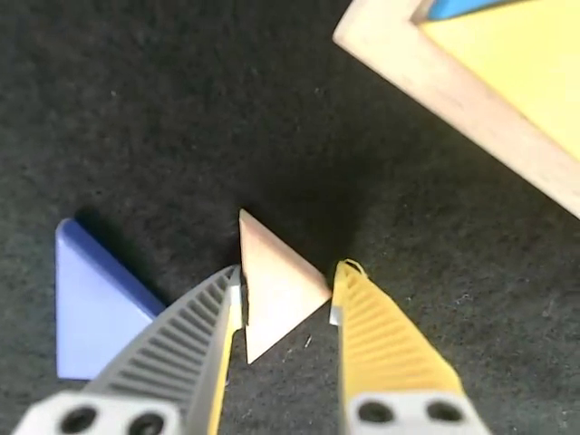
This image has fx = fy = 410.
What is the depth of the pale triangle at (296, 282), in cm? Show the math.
Actual size: about 2.2 cm
Opposite edges: (247, 286), (325, 281)
Size in pixels = sqrt((325 - 247)^2 + (286 - 281)^2) = 78 px
Distance from the camera = focal length * actual size / size in pixels = 410 * 2.2 / 78 = 11.6 cm
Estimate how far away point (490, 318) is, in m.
0.133
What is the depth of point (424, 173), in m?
0.104
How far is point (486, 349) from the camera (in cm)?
14.0
